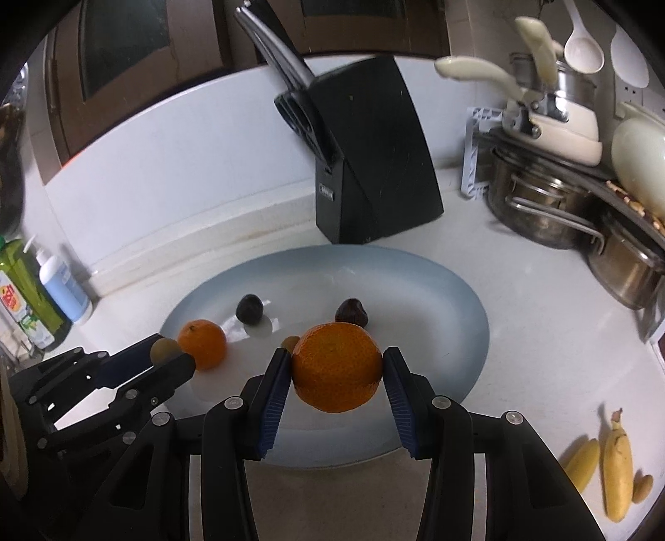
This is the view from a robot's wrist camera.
**What is the true 3D distance from the point at (429, 332) to the point at (172, 109)?
[A] 78.2 cm
[B] 40.2 cm**
B

**What is the true 3D distance from the point at (333, 343) to the point at (301, 296)?
[A] 15.4 cm
[B] 32.8 cm**
A

**What is the true 3D distance from the point at (477, 90) to the point at (212, 130)?
[A] 83.9 cm
[B] 44.7 cm**
B

**Range to the point at (212, 130)?
[A] 26.7 cm
[B] 15.5 cm**
A

**Work out how far the point at (301, 296) is from the camera's viewpoint.
[A] 26.3 cm
[B] 16.8 cm**
A

